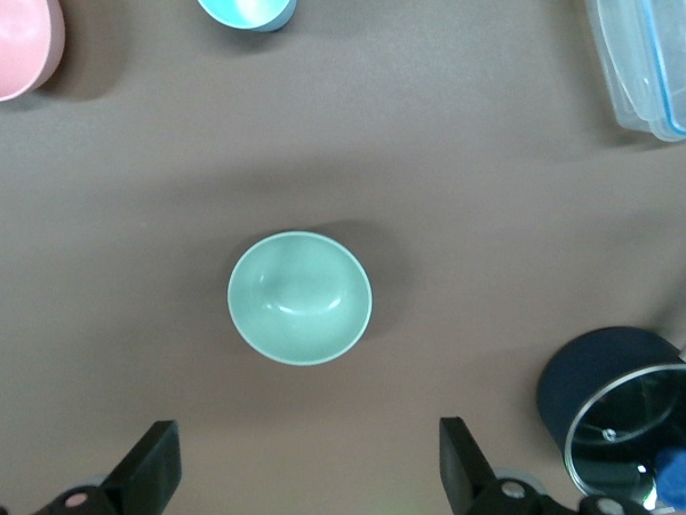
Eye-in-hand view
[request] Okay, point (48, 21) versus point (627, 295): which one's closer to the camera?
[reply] point (48, 21)
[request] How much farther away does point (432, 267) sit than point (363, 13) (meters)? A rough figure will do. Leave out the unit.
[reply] 0.08
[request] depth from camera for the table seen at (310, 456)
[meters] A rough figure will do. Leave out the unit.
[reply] 0.54
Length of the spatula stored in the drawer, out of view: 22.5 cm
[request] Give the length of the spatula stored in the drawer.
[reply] 22.5 cm
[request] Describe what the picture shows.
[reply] A robot gripper's two black fingers are above a plain greyish surface holding a small green bowl, with parts of a pink and a light blue container, a clear plastic container and a dark round vessel around the edges.
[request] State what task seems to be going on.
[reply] Possibly reaching to pick up a bowl.
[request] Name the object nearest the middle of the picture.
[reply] It is a small, light green bowl.
